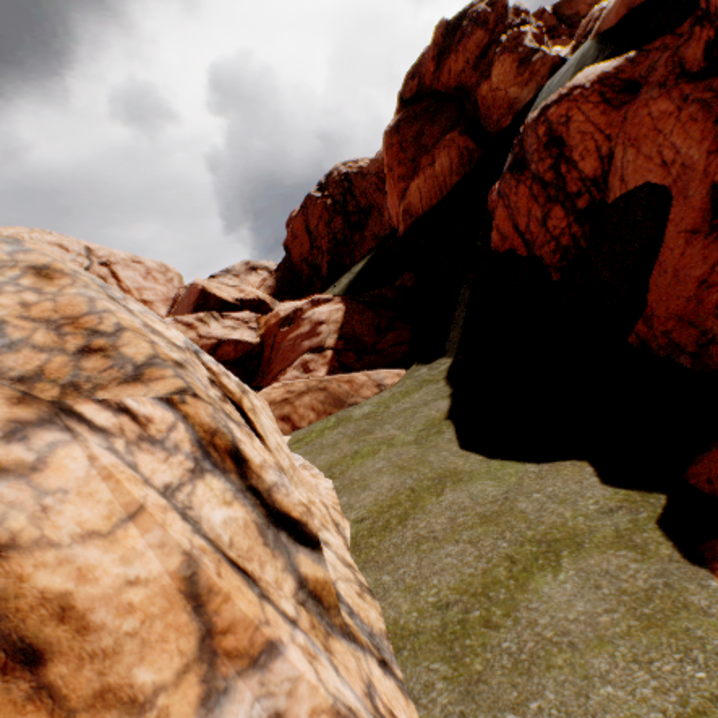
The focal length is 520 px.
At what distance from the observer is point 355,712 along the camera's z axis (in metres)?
4.04

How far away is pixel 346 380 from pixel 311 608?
12648 mm

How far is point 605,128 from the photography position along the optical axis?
14.0 metres

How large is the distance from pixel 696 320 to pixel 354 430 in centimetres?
853

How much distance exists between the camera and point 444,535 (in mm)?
8483

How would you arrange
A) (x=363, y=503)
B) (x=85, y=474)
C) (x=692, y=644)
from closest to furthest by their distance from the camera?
(x=85, y=474), (x=692, y=644), (x=363, y=503)

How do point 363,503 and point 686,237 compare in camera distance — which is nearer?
point 363,503

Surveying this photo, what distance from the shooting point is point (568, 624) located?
19.7ft

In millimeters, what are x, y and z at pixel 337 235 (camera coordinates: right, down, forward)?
(-2061, -11188, 49174)

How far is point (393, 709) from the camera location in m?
4.77

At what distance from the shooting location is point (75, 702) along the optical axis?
292 centimetres

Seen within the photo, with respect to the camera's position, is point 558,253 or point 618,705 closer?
point 618,705

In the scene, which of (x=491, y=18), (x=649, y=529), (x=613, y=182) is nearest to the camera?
(x=649, y=529)

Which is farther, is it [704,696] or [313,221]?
[313,221]

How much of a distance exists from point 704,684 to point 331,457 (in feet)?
30.5

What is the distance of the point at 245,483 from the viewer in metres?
5.69

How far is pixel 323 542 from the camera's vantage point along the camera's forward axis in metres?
7.55

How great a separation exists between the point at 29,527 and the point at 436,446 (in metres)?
9.64

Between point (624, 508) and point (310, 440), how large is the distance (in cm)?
911

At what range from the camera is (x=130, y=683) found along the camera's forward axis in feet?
10.5

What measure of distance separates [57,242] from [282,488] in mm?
72466

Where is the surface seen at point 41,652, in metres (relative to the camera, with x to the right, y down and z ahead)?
(-1.96, 1.81, 2.99)

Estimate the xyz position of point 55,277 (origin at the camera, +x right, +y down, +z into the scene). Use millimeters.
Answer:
(-4093, -1065, 6985)
